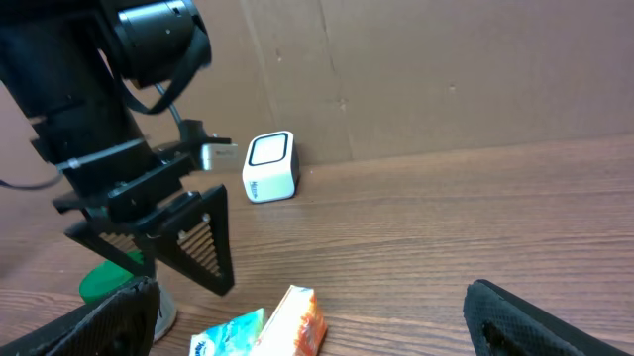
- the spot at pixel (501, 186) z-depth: 0.46 m
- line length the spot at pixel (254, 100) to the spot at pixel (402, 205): 0.38 m
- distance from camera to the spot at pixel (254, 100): 0.67 m
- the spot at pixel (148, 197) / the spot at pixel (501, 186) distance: 0.45 m
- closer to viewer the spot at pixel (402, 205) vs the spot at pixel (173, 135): The spot at pixel (402, 205)
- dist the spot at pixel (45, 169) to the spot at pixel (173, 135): 0.50 m
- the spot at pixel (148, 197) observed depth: 0.22 m
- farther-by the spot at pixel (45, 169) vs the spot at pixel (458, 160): 0.41 m
